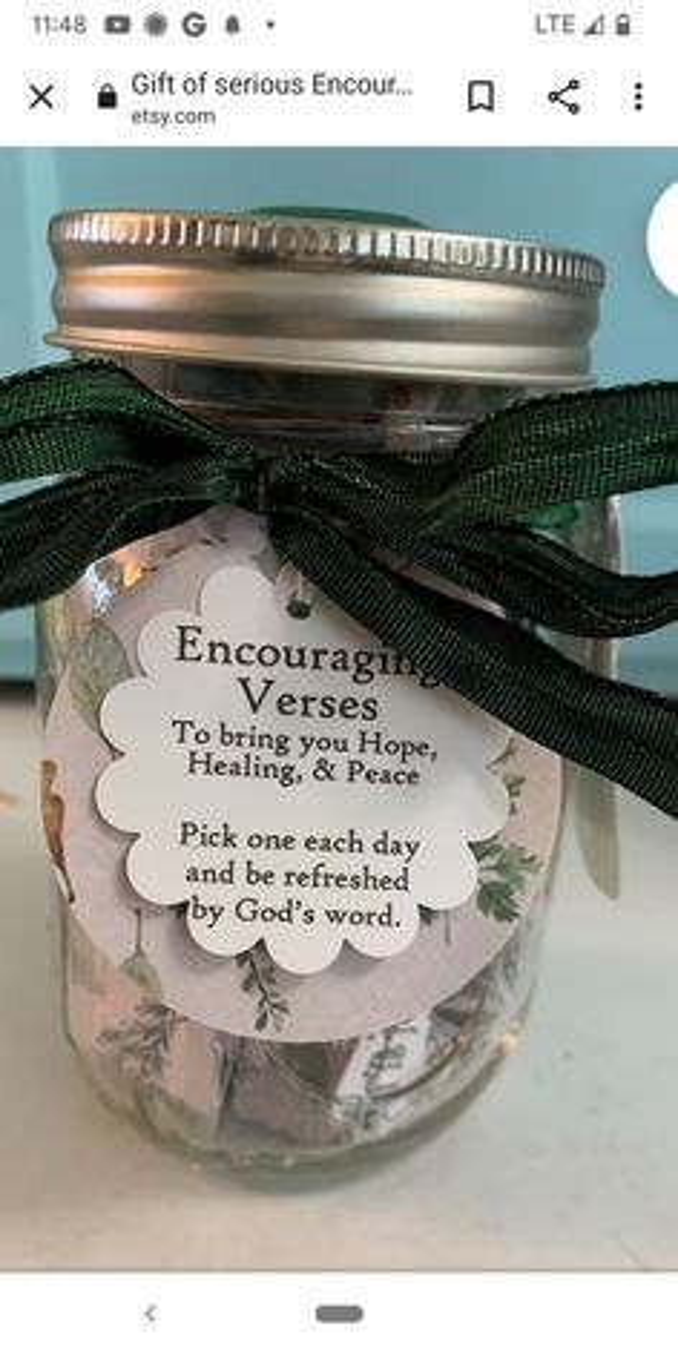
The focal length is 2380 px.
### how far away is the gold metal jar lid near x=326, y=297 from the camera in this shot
Approximately 29.8 cm.

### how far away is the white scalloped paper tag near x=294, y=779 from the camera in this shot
Approximately 32.0 cm.

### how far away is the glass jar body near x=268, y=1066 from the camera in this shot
Approximately 33.4 cm.

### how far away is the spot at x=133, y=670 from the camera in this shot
Approximately 31.8 cm.

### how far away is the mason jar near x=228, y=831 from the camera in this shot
Approximately 32.2 cm.

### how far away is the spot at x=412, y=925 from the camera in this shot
Approximately 32.4 cm.

